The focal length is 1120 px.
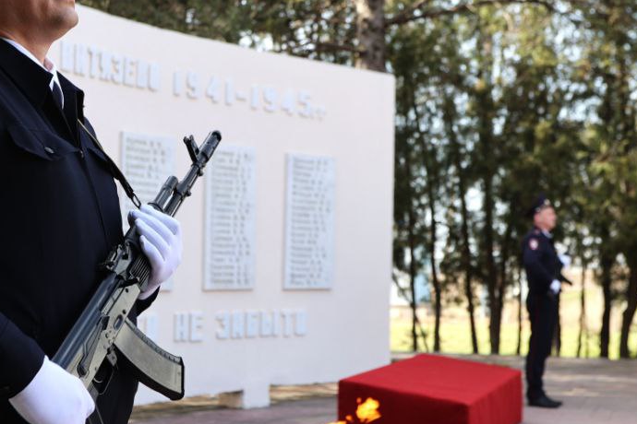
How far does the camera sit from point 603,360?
1549 centimetres

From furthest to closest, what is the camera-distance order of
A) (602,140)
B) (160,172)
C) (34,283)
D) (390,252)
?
1. (602,140)
2. (390,252)
3. (160,172)
4. (34,283)

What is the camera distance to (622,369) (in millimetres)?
14430

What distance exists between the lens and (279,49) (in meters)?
15.8

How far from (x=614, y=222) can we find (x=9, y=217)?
1766cm

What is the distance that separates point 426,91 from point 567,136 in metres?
2.62

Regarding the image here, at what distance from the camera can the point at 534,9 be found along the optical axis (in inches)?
731

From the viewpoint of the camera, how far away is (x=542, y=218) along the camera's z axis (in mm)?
10321

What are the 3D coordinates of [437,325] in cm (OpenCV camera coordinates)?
(216, 208, 2079)

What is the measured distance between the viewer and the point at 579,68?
1960 centimetres

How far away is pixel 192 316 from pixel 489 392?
260cm

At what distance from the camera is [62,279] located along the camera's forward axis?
1.82m

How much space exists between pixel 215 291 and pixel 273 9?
6.49 meters

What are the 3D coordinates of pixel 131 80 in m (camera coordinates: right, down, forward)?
(-1.47, -1.03, 8.72)

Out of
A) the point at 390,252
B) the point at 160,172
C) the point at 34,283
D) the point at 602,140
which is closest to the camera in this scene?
the point at 34,283

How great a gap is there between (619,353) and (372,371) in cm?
1378

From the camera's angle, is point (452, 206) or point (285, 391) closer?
point (285, 391)

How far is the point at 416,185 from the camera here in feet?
68.0

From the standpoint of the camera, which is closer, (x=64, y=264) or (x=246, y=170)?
(x=64, y=264)

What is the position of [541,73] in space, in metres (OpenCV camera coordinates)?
(3.91, -2.45, 19.96)

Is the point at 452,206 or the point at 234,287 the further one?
the point at 452,206

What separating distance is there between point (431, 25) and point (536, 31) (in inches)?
73.9

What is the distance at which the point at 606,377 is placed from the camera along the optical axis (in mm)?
13407
